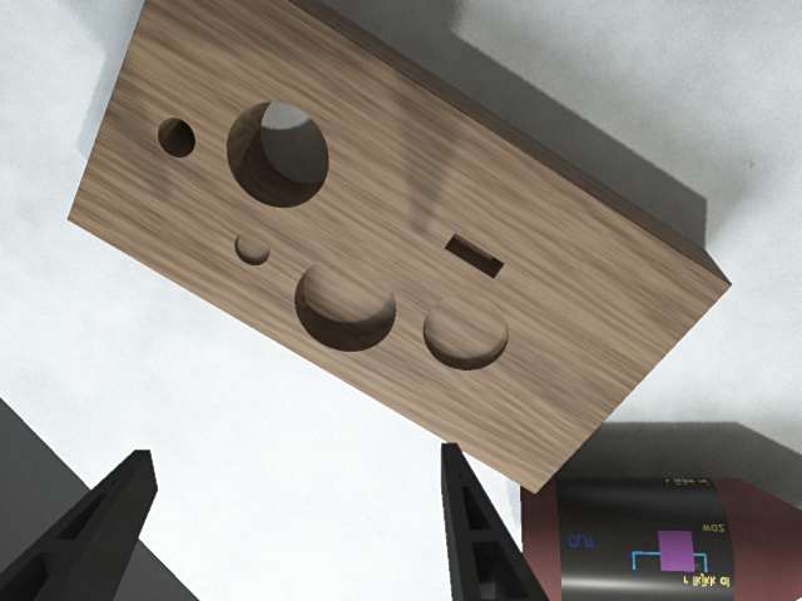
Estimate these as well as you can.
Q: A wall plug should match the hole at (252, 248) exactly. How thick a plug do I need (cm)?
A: 1.4
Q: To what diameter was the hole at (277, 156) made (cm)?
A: 3.7
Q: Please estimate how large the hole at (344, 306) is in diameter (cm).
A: 3.9
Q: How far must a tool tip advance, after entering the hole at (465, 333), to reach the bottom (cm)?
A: 0.5
